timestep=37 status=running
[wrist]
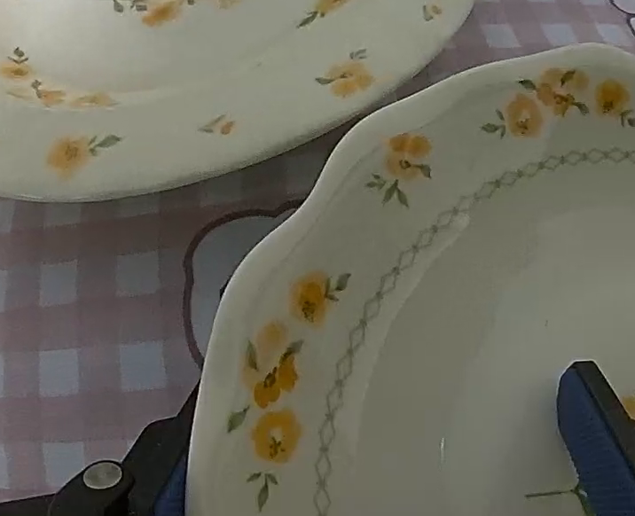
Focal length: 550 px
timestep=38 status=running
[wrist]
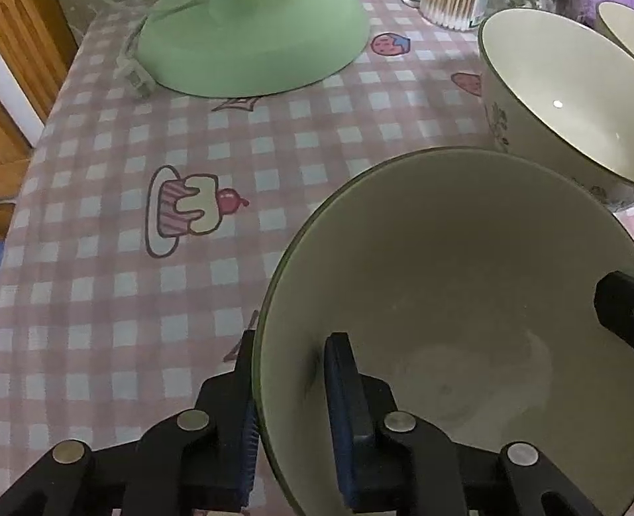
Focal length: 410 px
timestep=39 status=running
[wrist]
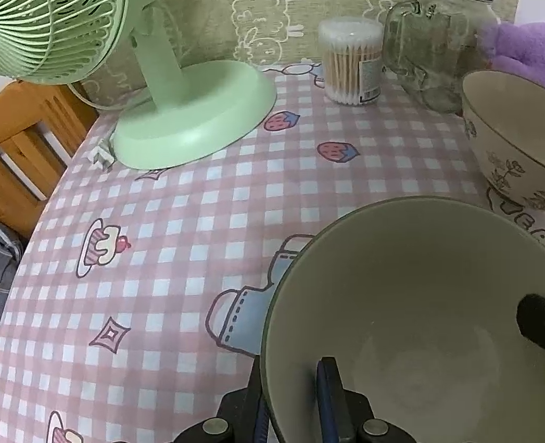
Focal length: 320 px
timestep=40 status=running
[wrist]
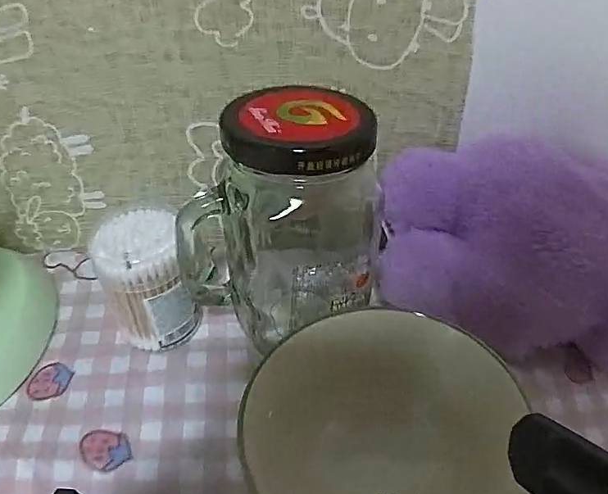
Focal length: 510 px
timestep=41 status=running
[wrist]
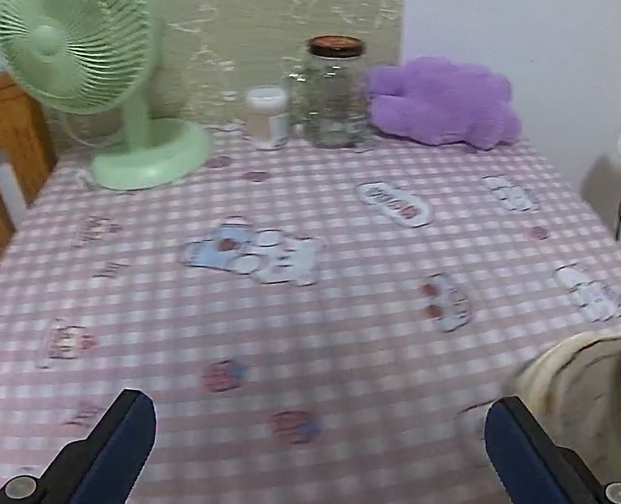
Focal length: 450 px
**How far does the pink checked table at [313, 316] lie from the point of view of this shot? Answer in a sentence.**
The distance from the camera to the pink checked table at [313, 316] is 0.365 metres.

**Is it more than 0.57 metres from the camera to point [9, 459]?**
No.

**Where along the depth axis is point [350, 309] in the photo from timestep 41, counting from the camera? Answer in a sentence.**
The distance between the lens and point [350, 309] in the photo from timestep 41 is 0.372 metres.

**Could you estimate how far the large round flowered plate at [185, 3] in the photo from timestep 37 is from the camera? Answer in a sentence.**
From the lens, the large round flowered plate at [185, 3] in the photo from timestep 37 is about 0.172 metres away.

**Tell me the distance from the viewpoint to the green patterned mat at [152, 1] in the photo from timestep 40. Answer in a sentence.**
The green patterned mat at [152, 1] in the photo from timestep 40 is at a depth of 0.259 metres.

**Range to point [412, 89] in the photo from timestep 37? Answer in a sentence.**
From the look of it, point [412, 89] in the photo from timestep 37 is 0.157 metres from the camera.

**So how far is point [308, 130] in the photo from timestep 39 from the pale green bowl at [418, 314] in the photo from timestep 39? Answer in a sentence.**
The straight-line distance between point [308, 130] in the photo from timestep 39 and the pale green bowl at [418, 314] in the photo from timestep 39 is 0.180 metres.

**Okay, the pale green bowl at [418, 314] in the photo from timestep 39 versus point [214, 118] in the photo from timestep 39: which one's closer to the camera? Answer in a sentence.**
Checking the pale green bowl at [418, 314] in the photo from timestep 39 against point [214, 118] in the photo from timestep 39, the one with less depth is the pale green bowl at [418, 314] in the photo from timestep 39.

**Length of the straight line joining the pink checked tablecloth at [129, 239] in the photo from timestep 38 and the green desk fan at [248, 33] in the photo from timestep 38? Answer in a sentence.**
The segment joining the pink checked tablecloth at [129, 239] in the photo from timestep 38 and the green desk fan at [248, 33] in the photo from timestep 38 has a length of 0.151 metres.

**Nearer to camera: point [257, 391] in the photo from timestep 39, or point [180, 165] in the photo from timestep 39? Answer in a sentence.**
Between point [257, 391] in the photo from timestep 39 and point [180, 165] in the photo from timestep 39, the one more in the foreground is point [257, 391] in the photo from timestep 39.

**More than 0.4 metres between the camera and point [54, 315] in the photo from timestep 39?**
No.

